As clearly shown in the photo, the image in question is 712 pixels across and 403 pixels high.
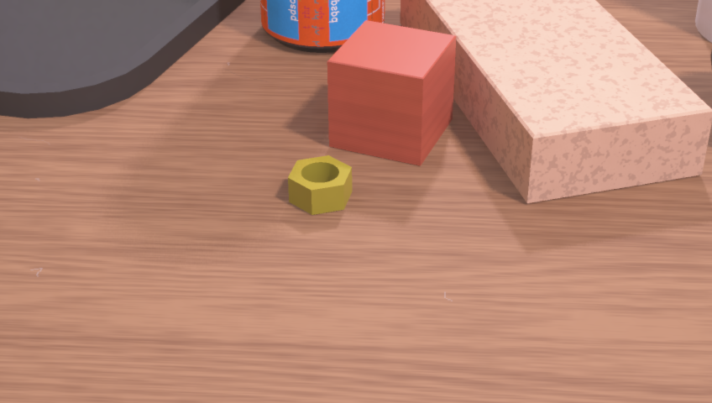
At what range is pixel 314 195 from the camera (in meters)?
0.382

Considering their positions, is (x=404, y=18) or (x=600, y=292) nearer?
(x=600, y=292)

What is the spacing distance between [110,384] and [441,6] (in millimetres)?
214

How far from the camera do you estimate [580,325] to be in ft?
1.112

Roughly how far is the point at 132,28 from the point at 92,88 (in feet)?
0.215

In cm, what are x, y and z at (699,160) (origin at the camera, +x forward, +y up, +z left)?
(40.0, 1.4, -11.9)

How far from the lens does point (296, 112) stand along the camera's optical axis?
44.4 cm

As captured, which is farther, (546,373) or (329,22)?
(329,22)

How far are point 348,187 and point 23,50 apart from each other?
0.567ft

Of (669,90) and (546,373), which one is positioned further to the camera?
(669,90)

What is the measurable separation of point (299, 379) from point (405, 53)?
0.136 m

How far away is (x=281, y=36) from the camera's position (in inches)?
19.01

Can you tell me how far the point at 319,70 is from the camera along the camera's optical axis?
47.2 cm

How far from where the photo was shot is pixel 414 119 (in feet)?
1.317

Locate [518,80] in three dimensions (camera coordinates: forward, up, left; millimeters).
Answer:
(407, 43, -57)

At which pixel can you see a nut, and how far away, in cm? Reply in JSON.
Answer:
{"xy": [320, 185], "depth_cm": 38.3}

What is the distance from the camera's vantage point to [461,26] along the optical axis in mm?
443

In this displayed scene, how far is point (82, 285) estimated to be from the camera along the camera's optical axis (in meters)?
0.356
